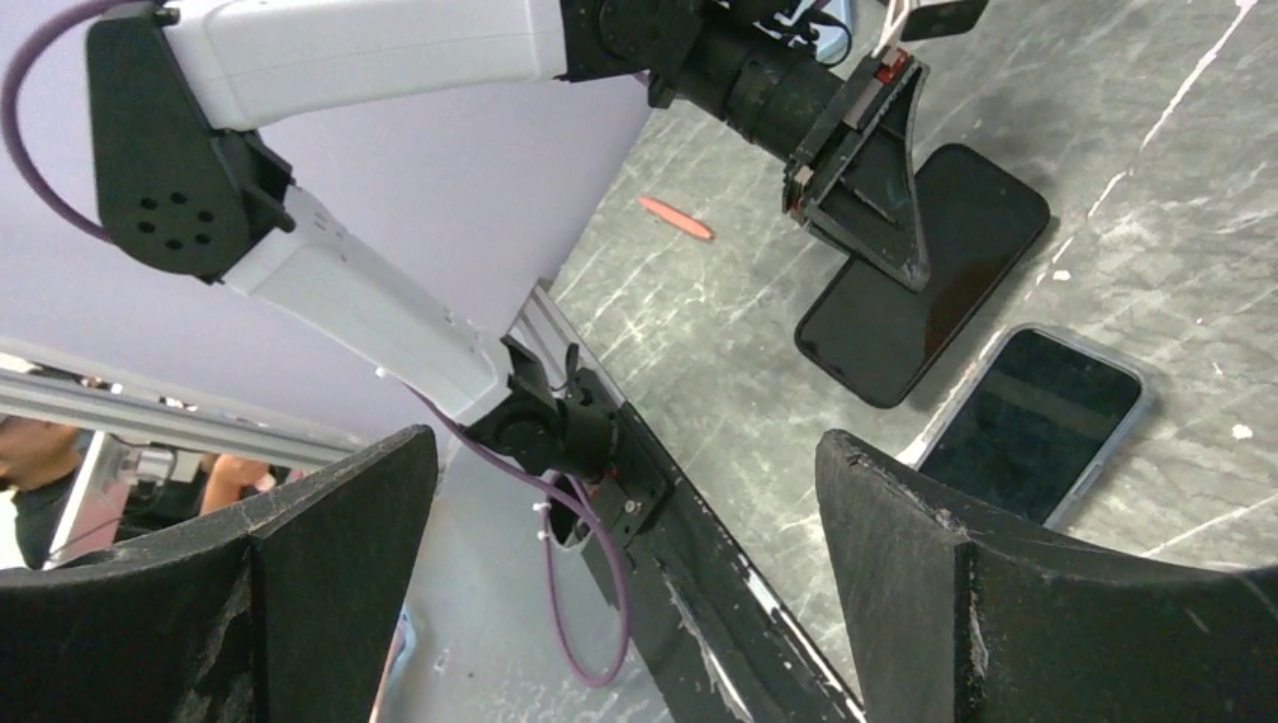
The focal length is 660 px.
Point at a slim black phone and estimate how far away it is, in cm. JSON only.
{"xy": [876, 330], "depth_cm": 42.2}
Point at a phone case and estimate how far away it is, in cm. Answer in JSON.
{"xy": [1106, 354], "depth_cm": 32.7}
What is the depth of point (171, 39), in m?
0.29
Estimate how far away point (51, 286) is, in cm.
63.7
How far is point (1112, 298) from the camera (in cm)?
33.3
